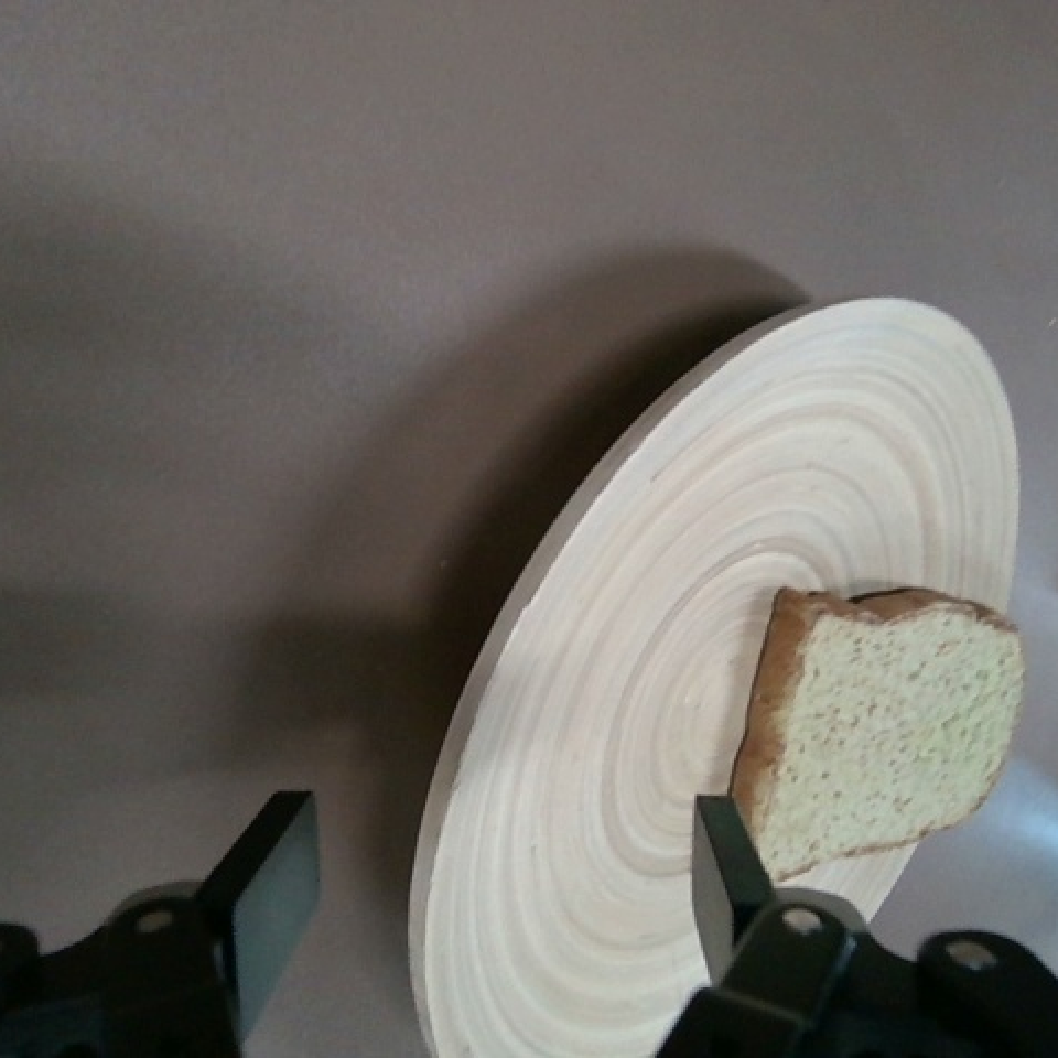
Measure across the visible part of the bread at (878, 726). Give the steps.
Actual size ≈ 11.4 cm
Edge pixels: (848, 856), (912, 588)
Size in the image = √((912 - 848)² + (856 - 588)²) = 276 px
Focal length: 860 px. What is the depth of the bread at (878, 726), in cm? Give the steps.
Depth = focal length × actual size / size in the image = 860 × 11.4 / 276 = 35.5 cm
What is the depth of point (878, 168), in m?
0.300
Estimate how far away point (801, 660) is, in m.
0.306
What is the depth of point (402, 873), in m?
0.252
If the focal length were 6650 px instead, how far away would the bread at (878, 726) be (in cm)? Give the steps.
Depth = focal length × actual size / size in the image = 6650 × 11.4 / 276 = 274.7 cm
